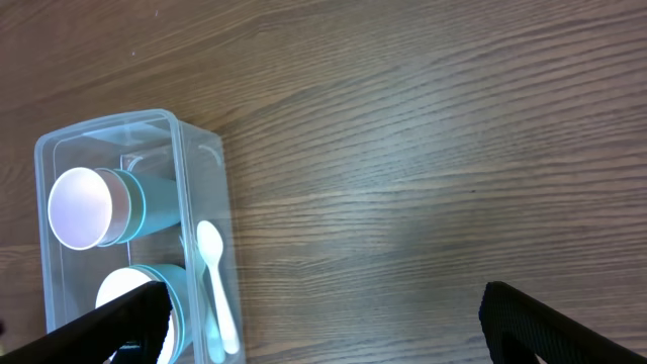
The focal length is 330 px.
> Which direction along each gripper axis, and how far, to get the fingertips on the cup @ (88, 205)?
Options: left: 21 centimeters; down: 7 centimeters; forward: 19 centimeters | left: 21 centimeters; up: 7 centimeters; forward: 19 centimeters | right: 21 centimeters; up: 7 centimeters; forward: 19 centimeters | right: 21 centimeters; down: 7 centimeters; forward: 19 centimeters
left: 21 centimeters; down: 7 centimeters; forward: 19 centimeters
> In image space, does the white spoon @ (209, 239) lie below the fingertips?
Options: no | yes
no
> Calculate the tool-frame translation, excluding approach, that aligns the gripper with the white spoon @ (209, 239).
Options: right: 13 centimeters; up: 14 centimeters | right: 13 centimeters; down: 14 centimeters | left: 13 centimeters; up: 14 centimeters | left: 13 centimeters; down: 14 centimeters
left: 13 centimeters; down: 14 centimeters
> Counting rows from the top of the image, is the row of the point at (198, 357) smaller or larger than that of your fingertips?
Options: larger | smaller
larger
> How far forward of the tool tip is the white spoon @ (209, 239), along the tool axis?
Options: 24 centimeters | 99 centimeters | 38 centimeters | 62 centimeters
24 centimeters
